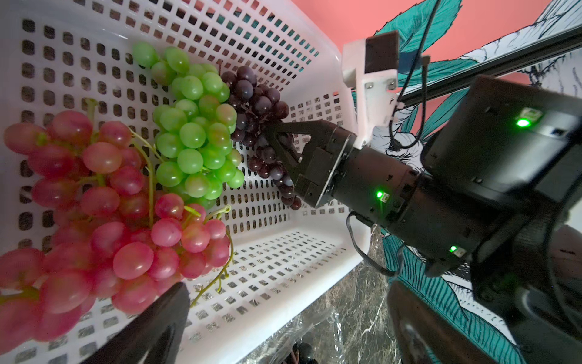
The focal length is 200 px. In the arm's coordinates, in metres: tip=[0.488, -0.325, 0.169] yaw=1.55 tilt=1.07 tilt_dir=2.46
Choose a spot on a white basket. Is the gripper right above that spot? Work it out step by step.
White basket: pixel (67, 41)
Going straight down, the gripper lands at: (200, 274)
Error right in the image ≈ -0.101 m
Error up in the image ≈ 0.162 m
Image right, in the arm's axes = (cos(yaw), sin(yaw)) = (cos(1.55), sin(1.55)) = (0.021, 1.000)
Image up, in the arm's axes = (-sin(yaw), cos(yaw)) = (-1.000, 0.021)
Move = error right * image right + error up * image up = -0.101 * (0.021, 1.000) + 0.162 * (-1.000, 0.021) = (-0.164, -0.098) m
Target = tip + move = (0.488, -0.325) + (-0.164, -0.098) = (0.324, -0.423) m
Distance to move = sqrt((-0.164)^2 + (-0.098)^2) = 0.191 m
Lined up (within 0.02 m)? 0.191 >= 0.02, so no
